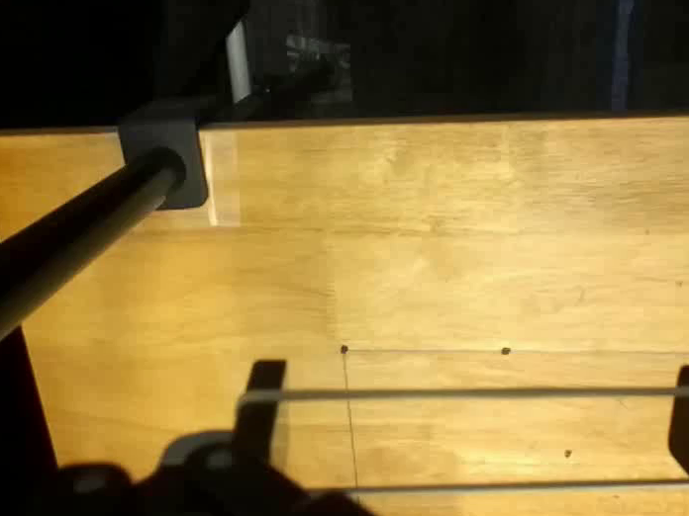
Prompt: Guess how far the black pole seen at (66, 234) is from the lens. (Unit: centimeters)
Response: 30.0 centimeters

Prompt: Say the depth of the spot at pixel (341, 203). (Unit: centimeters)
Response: 43.8 centimeters

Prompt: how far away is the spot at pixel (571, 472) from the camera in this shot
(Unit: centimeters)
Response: 47.7 centimeters

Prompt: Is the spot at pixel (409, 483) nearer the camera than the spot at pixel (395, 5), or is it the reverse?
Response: the spot at pixel (409, 483)

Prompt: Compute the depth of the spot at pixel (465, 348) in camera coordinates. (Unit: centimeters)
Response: 46.1 centimeters

